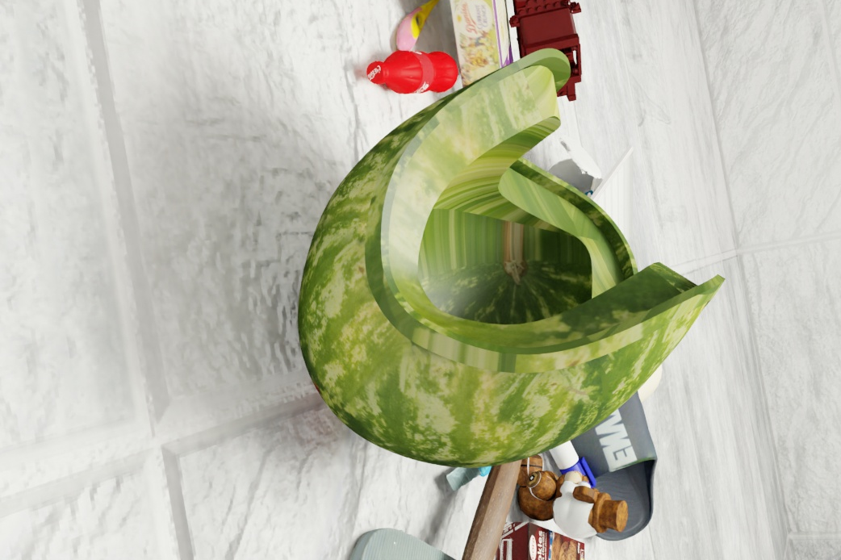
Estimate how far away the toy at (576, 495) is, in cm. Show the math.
Edge pixels: (517, 479), (625, 527)
True size: about 11.3 cm
Size in pixels = sqrt((625 - 517)^2 + (527 - 479)^2) = 118 px
Focal length: about 740 px
Depth = focal length * true size / size in pixels = 740 * 11.3 / 118 = 70.9 cm
